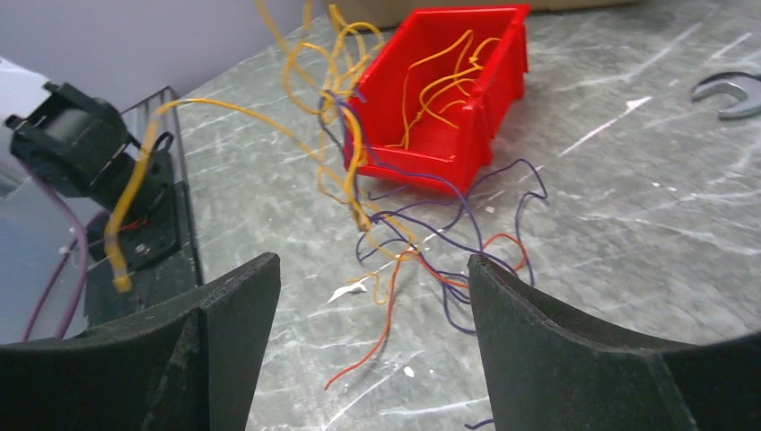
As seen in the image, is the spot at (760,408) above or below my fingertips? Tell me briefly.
The spot at (760,408) appears below the fingertips in the image.

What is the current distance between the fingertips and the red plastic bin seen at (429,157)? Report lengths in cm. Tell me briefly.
roughly 17.9 cm

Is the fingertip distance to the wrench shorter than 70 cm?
Yep.

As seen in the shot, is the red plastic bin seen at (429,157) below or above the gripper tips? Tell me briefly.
The red plastic bin seen at (429,157) appears above the gripper tips in the shot.

